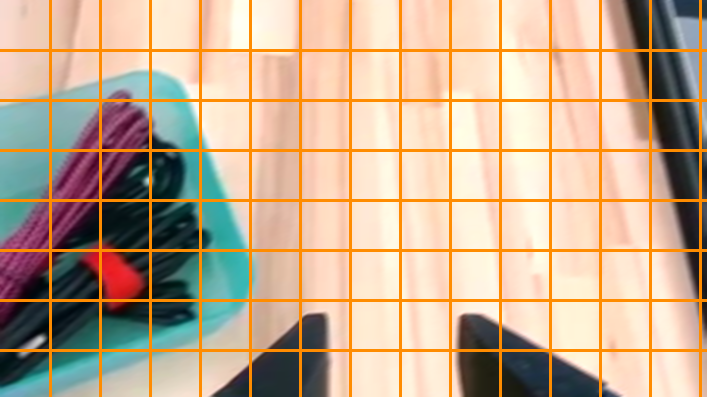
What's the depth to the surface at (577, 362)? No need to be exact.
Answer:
34 cm.
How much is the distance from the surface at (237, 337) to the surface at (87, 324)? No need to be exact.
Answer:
7 cm.
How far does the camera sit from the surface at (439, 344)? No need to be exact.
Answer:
33 cm.
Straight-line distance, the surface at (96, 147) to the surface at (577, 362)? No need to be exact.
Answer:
28 cm.
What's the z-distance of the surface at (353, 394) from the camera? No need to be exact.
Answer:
31 cm.
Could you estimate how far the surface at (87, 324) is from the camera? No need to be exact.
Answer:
29 cm.
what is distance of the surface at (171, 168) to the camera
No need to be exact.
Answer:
32 cm.
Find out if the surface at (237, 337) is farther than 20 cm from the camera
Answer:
Yes.
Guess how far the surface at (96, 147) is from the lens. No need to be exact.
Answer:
28 cm.
